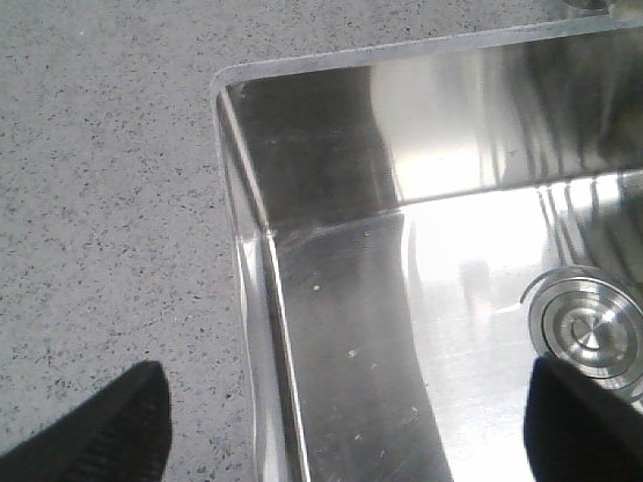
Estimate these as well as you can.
| sideways offset of the steel sink basin at (375,349) from fingertips | right by 32 millimetres |
| remaining TCP advance to the steel sink basin at (375,349) | 344 millimetres |
